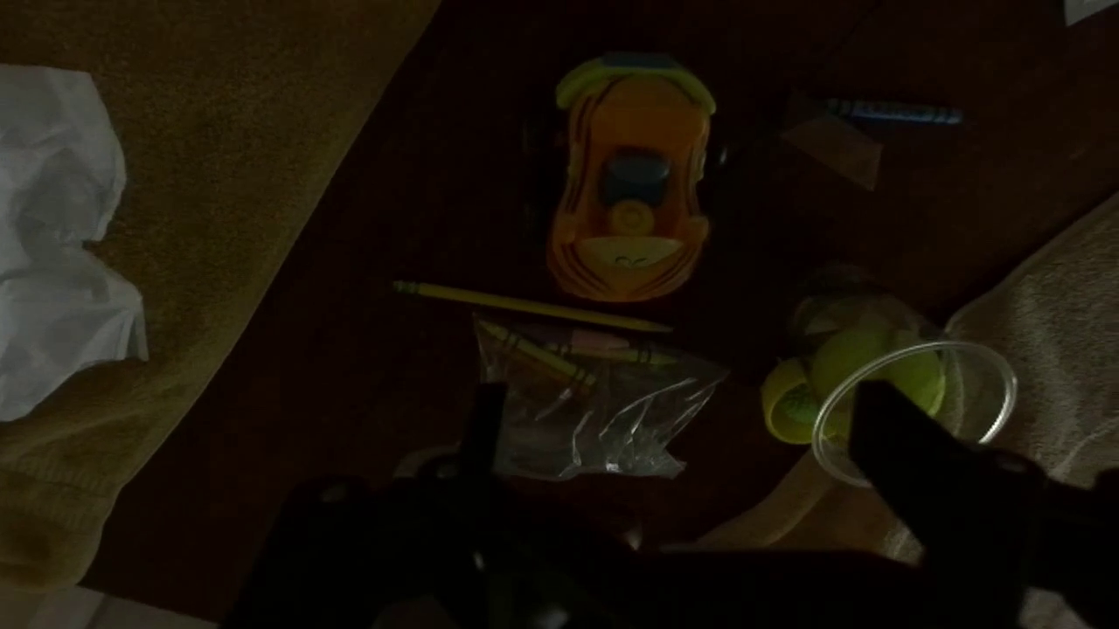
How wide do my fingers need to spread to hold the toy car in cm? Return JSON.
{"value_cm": 6.0}
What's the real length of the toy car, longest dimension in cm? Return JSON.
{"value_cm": 11.5}
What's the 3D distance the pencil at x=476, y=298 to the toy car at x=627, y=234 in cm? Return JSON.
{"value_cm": 11.9}
